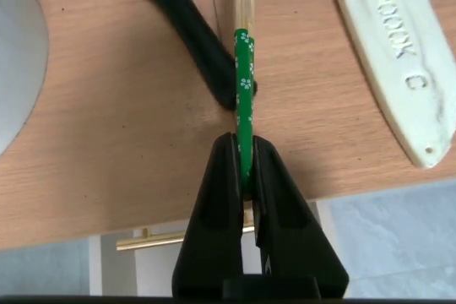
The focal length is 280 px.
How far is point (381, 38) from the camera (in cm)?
14.8
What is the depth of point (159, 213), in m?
0.146
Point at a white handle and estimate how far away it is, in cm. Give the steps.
Location: (400, 76)
Edge pixels: (372, 89), (453, 55)
Apparent span = sqrt((453 - 372)^2 + (89 - 55)^2) = 88 px
Real span ≈ 4.5 cm
Depth = focal length * real span / apparent span = 280 * 4.5 / 88 = 14.3 cm
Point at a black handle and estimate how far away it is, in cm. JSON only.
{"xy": [198, 58], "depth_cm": 15.5}
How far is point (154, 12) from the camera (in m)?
0.168
